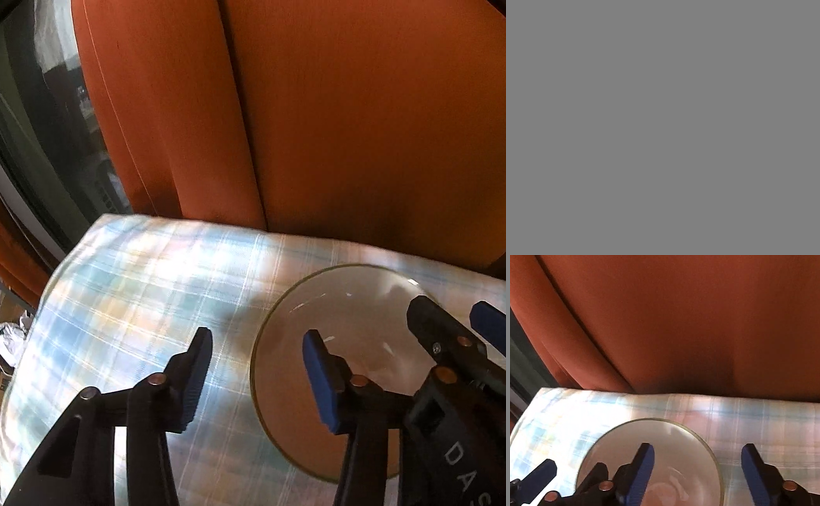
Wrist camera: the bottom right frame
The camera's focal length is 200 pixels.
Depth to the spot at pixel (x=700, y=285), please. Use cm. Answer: ~14.0cm
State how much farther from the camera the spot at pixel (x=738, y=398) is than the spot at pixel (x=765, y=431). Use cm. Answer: ~3.2cm
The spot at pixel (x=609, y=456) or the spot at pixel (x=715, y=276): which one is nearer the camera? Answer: The spot at pixel (x=715, y=276)
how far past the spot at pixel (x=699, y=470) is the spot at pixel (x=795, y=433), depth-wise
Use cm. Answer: ~4.2cm
